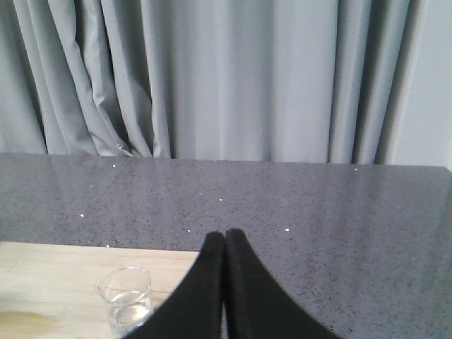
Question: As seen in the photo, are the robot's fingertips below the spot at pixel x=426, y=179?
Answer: yes

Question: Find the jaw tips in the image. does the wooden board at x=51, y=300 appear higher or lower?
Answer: lower

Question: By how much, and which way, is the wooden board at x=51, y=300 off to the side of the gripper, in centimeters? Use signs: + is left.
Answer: 20.0

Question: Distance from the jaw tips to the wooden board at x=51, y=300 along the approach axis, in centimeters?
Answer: 22.2

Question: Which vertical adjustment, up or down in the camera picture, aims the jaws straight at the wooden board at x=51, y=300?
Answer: down

